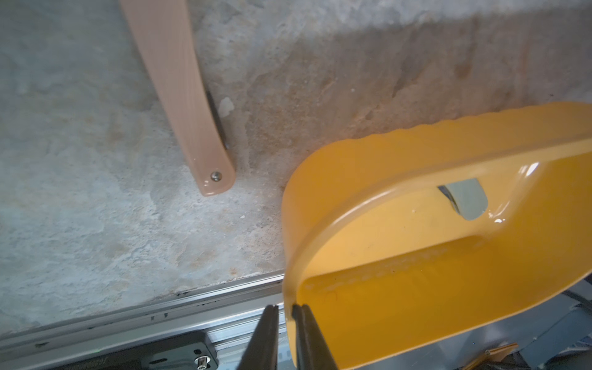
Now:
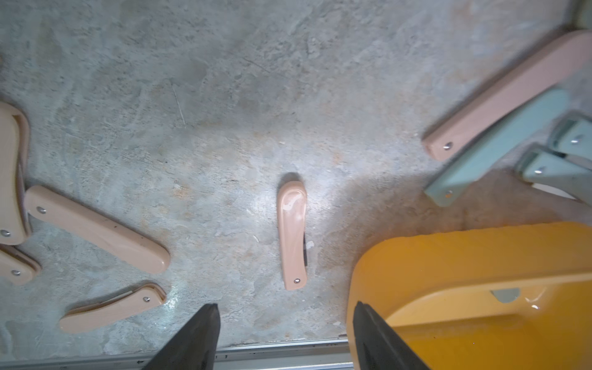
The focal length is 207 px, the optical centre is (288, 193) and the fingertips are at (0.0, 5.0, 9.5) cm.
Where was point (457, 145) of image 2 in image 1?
out of view
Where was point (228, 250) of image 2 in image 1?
[68, 129]
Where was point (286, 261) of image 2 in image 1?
[180, 134]
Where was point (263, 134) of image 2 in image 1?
out of view
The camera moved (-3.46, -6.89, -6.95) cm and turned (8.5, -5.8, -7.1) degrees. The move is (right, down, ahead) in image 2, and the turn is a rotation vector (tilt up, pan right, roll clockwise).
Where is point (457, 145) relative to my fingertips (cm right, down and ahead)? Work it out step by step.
Match in image 1: out of view, so can't triangulate
Depth by eye ≈ 14.3 cm
Right of the camera ≈ 11.7 cm
Down from the camera ≈ -3.1 cm
Offset = (right, down, depth) − fingertips = (11.7, -3.1, 14.3) − (0.0, 5.0, 9.5) = (11.7, -8.1, 4.8) cm
Is that point where the fingertips would close? no
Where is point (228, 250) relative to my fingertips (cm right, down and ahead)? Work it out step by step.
Match in image 1: (68, 129)
Lens distortion: small
Without the rotation = (68, 129) rotated by (-8.5, 5.8, 7.1) degrees = (122, 144)
Parallax in x = 122 − 228 = -106 px
Pixels from centre = 122 − 288 = -166 px
Depth = (focal length × move right − pixels from centre × move ahead) ÷ parallax = (207 × (-3.46) − (-166) × (-6.95)) ÷ (-106) = (-716.22 − 1153.7) ÷ (-106) = -1869.92 ÷ (-106) = 17.6 cm
Right of the camera ≈ -5.1 cm
Down from the camera ≈ 4.5 cm
Offset = (right, down, depth) − fingertips = (-5.1, 4.5, 17.6) − (0.0, 5.0, 9.5) = (-5.1, -0.5, 8.1) cm
Is that point where the fingertips would close? no
